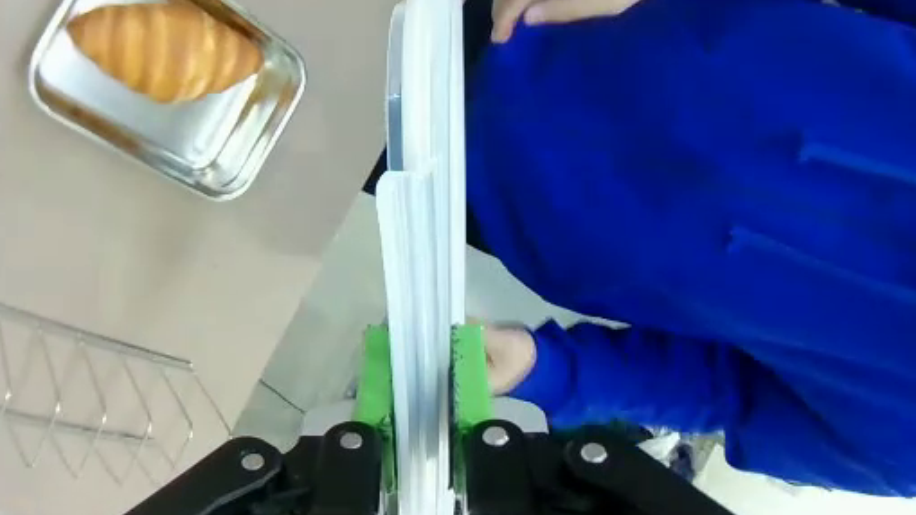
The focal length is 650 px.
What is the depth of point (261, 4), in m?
0.502
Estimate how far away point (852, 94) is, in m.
0.369
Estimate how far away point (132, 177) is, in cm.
47.4
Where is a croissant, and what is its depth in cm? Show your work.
Pixel: (173, 53)
Edge pixels: (163, 4), (166, 102)
Apparent size = √((166 − 163)² + (102 − 4)²) = 98 px
True size ≈ 6.9 cm
Depth = focal length × true size / apparent size = 650 × 6.9 / 98 = 45.8 cm
